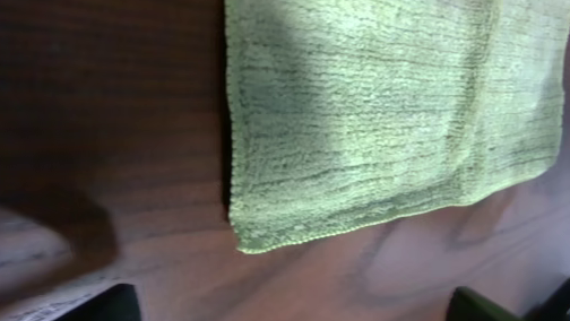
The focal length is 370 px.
> Looking at the image, is the cloth at pixel (388,95) situated on the gripper's left or right?
right
> The cloth at pixel (388,95) — how far ahead of the fingertips along the approach axis? In cm, please. Roughly is fine. Just the number.
9
